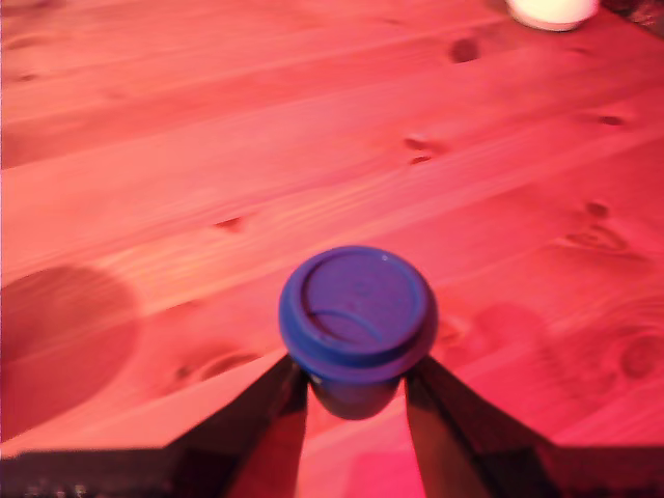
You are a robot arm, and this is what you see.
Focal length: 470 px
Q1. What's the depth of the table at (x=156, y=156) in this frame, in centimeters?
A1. roughly 31.7 centimetres

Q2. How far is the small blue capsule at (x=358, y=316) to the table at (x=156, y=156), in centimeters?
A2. roughly 26.2 centimetres

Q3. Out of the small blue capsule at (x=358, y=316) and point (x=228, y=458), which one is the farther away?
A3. the small blue capsule at (x=358, y=316)

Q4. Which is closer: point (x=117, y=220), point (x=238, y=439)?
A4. point (x=238, y=439)

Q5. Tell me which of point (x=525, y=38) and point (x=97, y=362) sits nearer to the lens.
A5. point (x=97, y=362)

